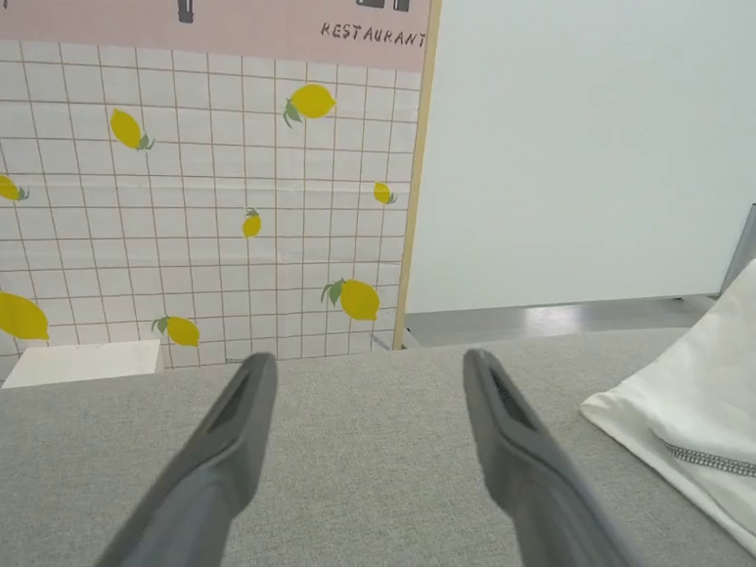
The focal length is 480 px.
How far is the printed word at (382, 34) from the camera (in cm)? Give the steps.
Real size ≈ 17.1 cm
Edges: (321, 28), (425, 39)
Size in the image = √((425 − 321)² + (39 − 28)²) = 105 px
Distance = focal length × real size ÷ size in the image = 480 × 17.1 ÷ 105 = 78.2 cm
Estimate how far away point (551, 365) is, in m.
0.44
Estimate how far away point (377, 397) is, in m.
0.37
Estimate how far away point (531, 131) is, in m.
1.08
